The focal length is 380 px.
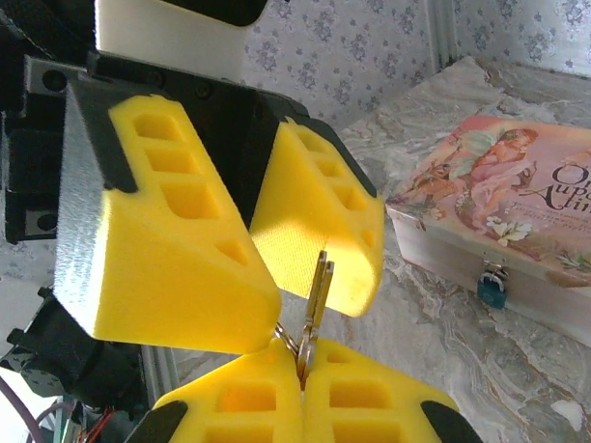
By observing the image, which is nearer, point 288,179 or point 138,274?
point 138,274

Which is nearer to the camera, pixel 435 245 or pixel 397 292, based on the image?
pixel 435 245

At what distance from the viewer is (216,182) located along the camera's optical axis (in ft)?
0.277

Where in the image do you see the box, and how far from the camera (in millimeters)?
(530, 189), 339 millimeters

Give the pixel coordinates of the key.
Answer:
[321,292]

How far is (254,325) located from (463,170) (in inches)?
14.50

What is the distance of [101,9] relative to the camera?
0.100 m

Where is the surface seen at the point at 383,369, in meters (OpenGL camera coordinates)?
(0.018, -0.029, -0.075)

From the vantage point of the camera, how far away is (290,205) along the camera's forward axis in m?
0.118

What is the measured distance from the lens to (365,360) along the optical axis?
7.9cm

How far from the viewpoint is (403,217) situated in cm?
37.7

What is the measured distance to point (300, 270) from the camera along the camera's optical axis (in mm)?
115

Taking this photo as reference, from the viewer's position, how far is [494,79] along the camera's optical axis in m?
0.639

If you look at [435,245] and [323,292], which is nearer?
[323,292]

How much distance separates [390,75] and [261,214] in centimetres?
73.5

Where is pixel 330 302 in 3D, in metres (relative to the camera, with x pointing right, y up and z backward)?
(0.010, -0.023, -0.107)

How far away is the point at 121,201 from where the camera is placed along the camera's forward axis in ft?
0.220

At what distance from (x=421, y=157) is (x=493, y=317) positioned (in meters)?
0.276

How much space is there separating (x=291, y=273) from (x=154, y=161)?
0.055 meters
